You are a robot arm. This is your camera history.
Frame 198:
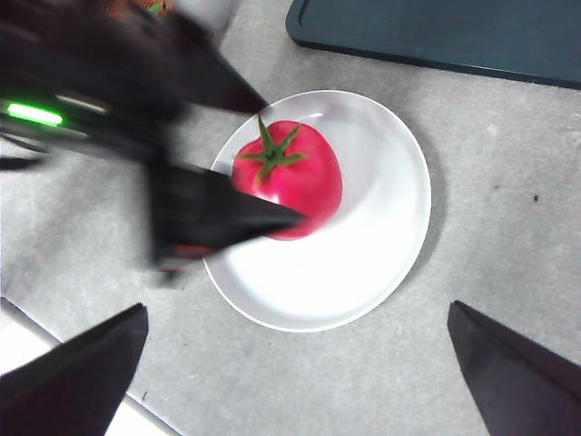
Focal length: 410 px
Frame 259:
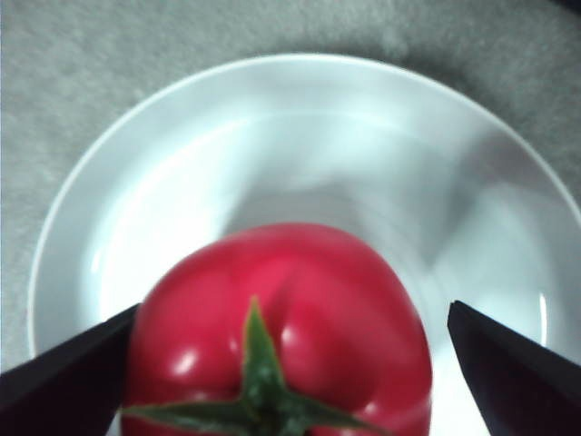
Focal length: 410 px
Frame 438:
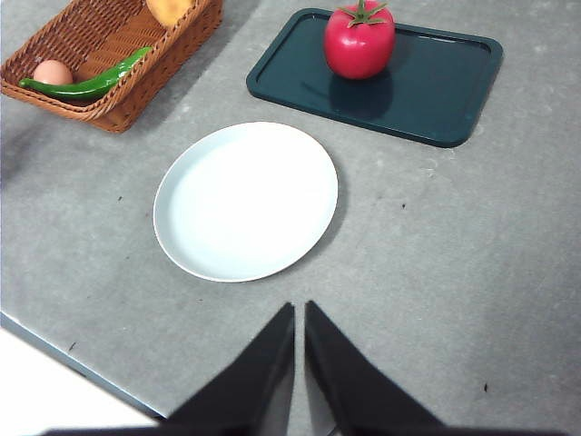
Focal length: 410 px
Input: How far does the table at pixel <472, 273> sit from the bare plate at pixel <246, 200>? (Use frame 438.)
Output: A straight line from the bare plate at pixel <246, 200> to the table at pixel <472, 273> would be 220 millimetres long.
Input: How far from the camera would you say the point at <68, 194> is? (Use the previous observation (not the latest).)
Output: The picture puts the point at <68, 194> at a depth of 134 millimetres.
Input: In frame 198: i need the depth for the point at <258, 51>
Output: The point at <258, 51> sits 383 millimetres from the camera.
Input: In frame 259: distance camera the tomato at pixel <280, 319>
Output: The camera sees the tomato at pixel <280, 319> at a depth of 77 millimetres.
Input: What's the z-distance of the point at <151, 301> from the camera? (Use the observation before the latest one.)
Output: In camera coordinates, the point at <151, 301> has a depth of 89 millimetres.
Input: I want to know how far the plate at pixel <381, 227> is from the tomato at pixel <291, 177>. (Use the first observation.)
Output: The estimated distance from the tomato at pixel <291, 177> to the plate at pixel <381, 227> is 80 millimetres.
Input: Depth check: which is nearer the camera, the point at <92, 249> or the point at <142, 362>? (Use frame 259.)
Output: Comparing the point at <92, 249> and the point at <142, 362>, the smaller distance from the camera belongs to the point at <142, 362>.
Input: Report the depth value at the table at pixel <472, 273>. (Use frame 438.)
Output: Seen from the camera, the table at pixel <472, 273> lies at a depth of 345 millimetres.
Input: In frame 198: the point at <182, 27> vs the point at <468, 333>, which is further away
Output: Out of the point at <182, 27> and the point at <468, 333>, the one further from the camera is the point at <182, 27>.
